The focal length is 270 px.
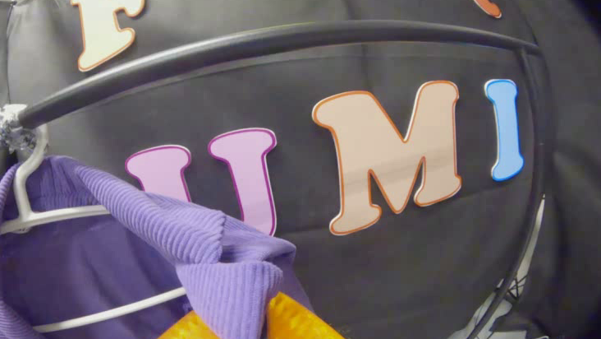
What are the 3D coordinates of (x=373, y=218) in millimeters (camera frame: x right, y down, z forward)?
(155, 112, 528)

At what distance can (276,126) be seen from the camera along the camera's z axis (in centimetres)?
47.2

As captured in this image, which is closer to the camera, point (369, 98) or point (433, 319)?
point (369, 98)

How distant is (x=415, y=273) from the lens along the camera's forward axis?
58.1 cm

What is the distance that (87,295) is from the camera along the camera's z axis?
0.384 feet

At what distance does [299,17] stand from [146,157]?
448mm

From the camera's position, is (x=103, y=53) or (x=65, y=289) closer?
(x=65, y=289)

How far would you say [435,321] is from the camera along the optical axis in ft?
2.111

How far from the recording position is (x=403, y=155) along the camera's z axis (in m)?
0.502

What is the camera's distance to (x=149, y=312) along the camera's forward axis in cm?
14.4

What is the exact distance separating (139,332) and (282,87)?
459mm

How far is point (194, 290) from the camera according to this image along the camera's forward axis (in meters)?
0.098

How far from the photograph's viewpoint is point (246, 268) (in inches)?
3.94

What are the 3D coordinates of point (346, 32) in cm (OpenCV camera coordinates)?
(3.2, -9.3, 13.8)

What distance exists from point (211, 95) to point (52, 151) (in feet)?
1.274

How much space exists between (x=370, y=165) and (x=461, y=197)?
0.291m

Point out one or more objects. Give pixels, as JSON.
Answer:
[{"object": "white plastic hanger", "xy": [46, 213]}]

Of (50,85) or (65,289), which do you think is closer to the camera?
(65,289)
